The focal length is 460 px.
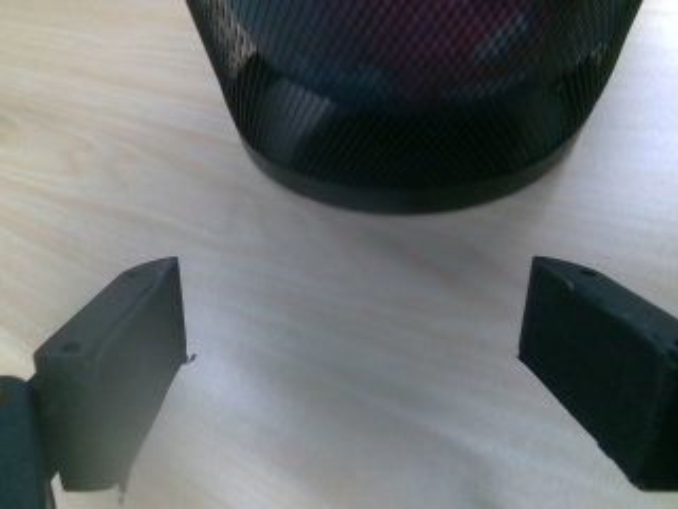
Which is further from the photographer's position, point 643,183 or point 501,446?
point 643,183

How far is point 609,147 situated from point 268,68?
16.2 centimetres

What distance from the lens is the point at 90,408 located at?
61mm

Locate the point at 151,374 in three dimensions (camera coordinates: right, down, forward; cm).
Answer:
(-3.3, 2.1, 7.9)

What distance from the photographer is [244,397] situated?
0.529 feet

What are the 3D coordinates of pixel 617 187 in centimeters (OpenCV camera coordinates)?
(12.0, -2.9, 20.6)

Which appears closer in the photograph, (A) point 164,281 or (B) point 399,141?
(A) point 164,281

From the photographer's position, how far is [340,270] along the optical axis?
0.630 feet

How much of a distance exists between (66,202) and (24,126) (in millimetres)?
106

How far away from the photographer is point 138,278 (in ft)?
0.27

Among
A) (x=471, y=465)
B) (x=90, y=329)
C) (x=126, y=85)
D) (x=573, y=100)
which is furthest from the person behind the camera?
(x=126, y=85)

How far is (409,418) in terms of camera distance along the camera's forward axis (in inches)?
5.96

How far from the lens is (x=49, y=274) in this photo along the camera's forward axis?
21.0 cm

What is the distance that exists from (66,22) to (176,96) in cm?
21.1

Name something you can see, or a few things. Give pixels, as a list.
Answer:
- mesh bin (416, 85)

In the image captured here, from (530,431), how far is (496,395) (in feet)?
0.05

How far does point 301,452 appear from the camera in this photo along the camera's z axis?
14.8 centimetres

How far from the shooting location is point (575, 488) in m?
0.13
